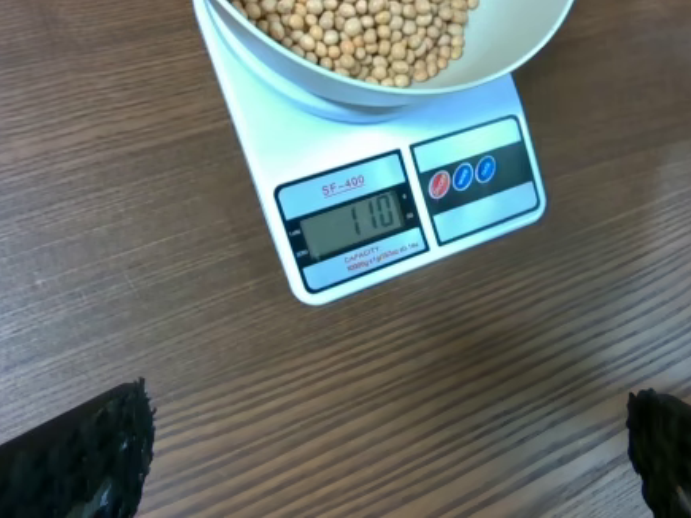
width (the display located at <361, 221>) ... 2 cm.
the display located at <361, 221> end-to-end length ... 5 cm.
